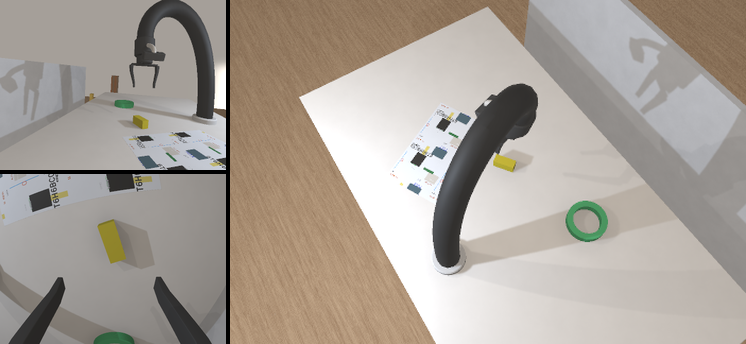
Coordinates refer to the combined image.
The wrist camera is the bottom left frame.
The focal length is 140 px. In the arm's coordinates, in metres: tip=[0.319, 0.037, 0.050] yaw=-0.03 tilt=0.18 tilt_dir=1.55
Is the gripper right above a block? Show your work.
Block: at (111, 241)
Where the gripper would land: (109, 244)
Offset right in the image ≈ 0.004 m
Offset up in the image ≈ 0.005 m
Image right, in the arm's axes = (cos(yaw), sin(yaw)) = (cos(-0.03), sin(-0.03)) = (1.000, -0.030)
Image up, in the arm's axes = (-sin(yaw), cos(yaw)) = (0.030, 1.000)
Move = offset right × image right + offset up × image up = 0.004 × (1.000, -0.030) + 0.005 × (0.030, 1.000) = (0.004, 0.005) m
Target = tip + move = (0.319, 0.037) + (0.004, 0.005) = (0.323, 0.042) m
Length of the move = √(0.004² + 0.005²) = 0.006 m
Lined up (within 0.02 m)? 0.006 < 0.02, so yes
